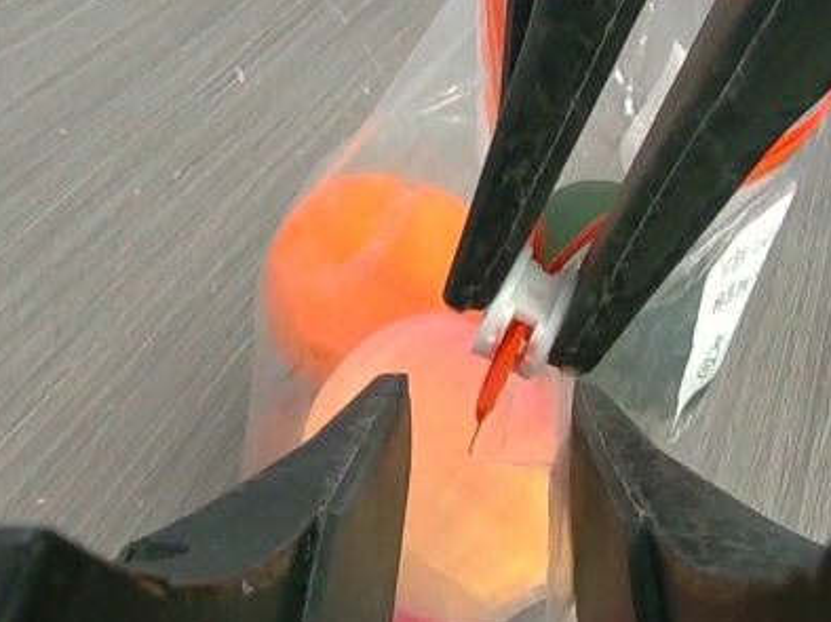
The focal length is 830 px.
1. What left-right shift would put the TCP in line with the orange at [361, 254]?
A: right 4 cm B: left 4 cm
B
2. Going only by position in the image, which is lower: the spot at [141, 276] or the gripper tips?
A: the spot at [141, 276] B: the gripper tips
B
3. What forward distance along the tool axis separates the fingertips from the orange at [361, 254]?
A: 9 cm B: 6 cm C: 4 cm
A
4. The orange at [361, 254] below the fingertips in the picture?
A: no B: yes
A
